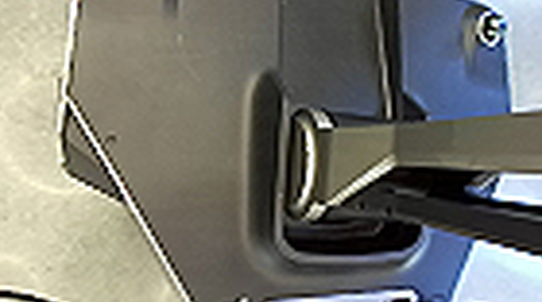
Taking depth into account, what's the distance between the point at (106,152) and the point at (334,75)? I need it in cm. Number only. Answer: 31.9
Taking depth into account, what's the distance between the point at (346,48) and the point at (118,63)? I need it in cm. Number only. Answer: 31.7
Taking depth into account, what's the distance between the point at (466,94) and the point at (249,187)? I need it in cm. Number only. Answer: 39.1
